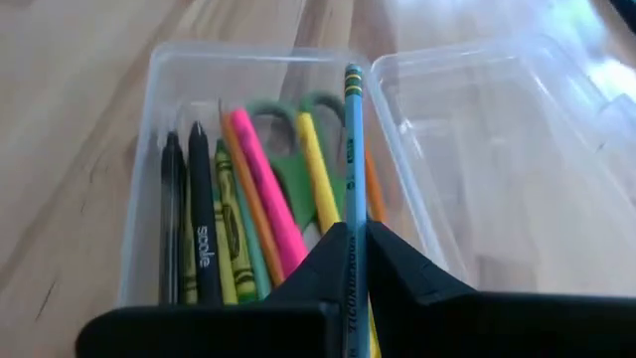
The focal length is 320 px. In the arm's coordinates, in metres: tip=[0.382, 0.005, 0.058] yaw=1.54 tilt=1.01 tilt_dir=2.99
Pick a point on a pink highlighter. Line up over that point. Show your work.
Pink highlighter: pixel (288, 237)
Where the gripper would land: (354, 237)
Error right in the picture ≈ -0.020 m
Error up in the picture ≈ 0.023 m
Picture right, in the arm's axes = (cos(yaw), sin(yaw)) = (cos(1.54), sin(1.54)) = (0.031, 1.000)
Picture up, in the arm's axes = (-sin(yaw), cos(yaw)) = (-1.000, 0.031)
Move = error right × picture right + error up × picture up = -0.020 × (0.031, 1.000) + 0.023 × (-1.000, 0.031) = (-0.024, -0.019) m
Goal = tip + move = (0.382, 0.005) + (-0.024, -0.019) = (0.358, -0.014) m
Distance to move = √((-0.024)² + (-0.019)²) = 0.031 m
Already lined up (within 0.02 m)? 0.031 ≥ 0.02, so no
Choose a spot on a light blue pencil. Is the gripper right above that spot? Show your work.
Light blue pencil: pixel (356, 193)
Where the gripper would land: (354, 237)
Error right in the picture ≈ -0.002 m
Error up in the picture ≈ 0.009 m
Picture right, in the arm's axes = (cos(yaw), sin(yaw)) = (cos(1.54), sin(1.54)) = (0.031, 1.000)
Picture up, in the arm's axes = (-sin(yaw), cos(yaw)) = (-1.000, 0.031)
Move = error right × picture right + error up × picture up = -0.002 × (0.031, 1.000) + 0.009 × (-1.000, 0.031) = (-0.009, -0.002) m
Goal = tip + move = (0.382, 0.005) + (-0.009, -0.002) = (0.373, 0.003) m
Distance to move = √((-0.009)² + (-0.002)²) = 0.009 m
Lined up (within 0.02 m)? 0.009 < 0.02, so yes
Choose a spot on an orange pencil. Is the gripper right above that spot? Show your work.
Orange pencil: pixel (265, 238)
Where the gripper would land: (354, 237)
Error right in the picture ≈ -0.031 m
Error up in the picture ≈ 0.023 m
Picture right, in the arm's axes = (cos(yaw), sin(yaw)) = (cos(1.54), sin(1.54)) = (0.031, 1.000)
Picture up, in the arm's axes = (-sin(yaw), cos(yaw)) = (-1.000, 0.031)
Move = error right × picture right + error up × picture up = -0.031 × (0.031, 1.000) + 0.023 × (-1.000, 0.031) = (-0.024, -0.030) m
Goal = tip + move = (0.382, 0.005) + (-0.024, -0.030) = (0.358, -0.025) m
Distance to move = √((-0.024)² + (-0.030)²) = 0.038 m
Lined up (within 0.02 m)? 0.038 ≥ 0.02, so no
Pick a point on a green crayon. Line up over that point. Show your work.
Green crayon: pixel (235, 232)
Where the gripper would land: (354, 237)
Error right in the picture ≈ -0.046 m
Error up in the picture ≈ 0.027 m
Picture right, in the arm's axes = (cos(yaw), sin(yaw)) = (cos(1.54), sin(1.54)) = (0.031, 1.000)
Picture up, in the arm's axes = (-sin(yaw), cos(yaw)) = (-1.000, 0.031)
Move = error right × picture right + error up × picture up = -0.046 × (0.031, 1.000) + 0.027 × (-1.000, 0.031) = (-0.028, -0.045) m
Goal = tip + move = (0.382, 0.005) + (-0.028, -0.045) = (0.354, -0.040) m
Distance to move = √((-0.028)² + (-0.045)²) = 0.053 m
Already lined up (within 0.02 m)? 0.053 ≥ 0.02, so no
